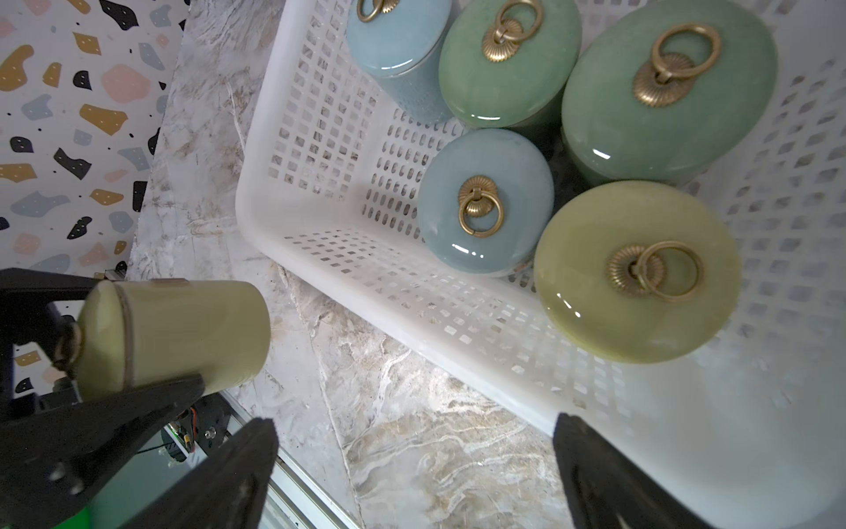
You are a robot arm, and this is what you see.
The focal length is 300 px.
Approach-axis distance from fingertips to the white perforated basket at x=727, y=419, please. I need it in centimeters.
Roughly 2.8 centimeters

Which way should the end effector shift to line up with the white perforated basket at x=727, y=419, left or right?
Right

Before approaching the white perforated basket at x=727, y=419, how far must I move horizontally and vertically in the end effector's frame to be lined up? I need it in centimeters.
Right: 13.8 centimeters, down: 3.0 centimeters

